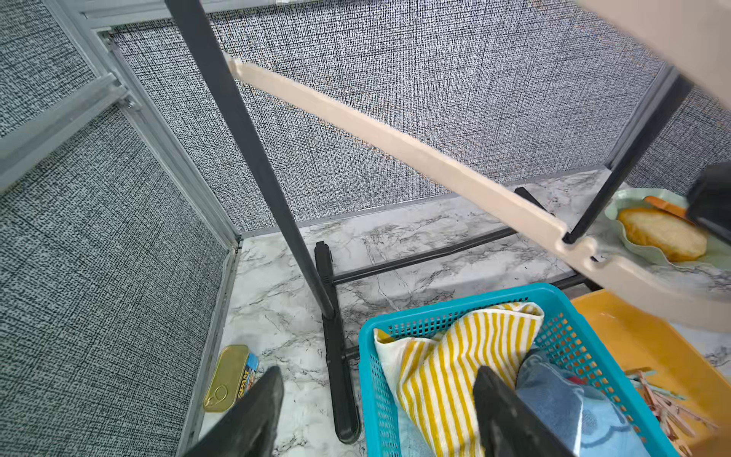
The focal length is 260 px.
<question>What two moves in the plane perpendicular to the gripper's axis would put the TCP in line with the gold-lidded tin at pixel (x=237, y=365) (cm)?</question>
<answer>It's 23.1 centimeters left and 29.6 centimeters down in the gripper's frame.</answer>
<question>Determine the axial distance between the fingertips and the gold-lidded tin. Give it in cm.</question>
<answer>Estimated 22.8 centimeters.</answer>
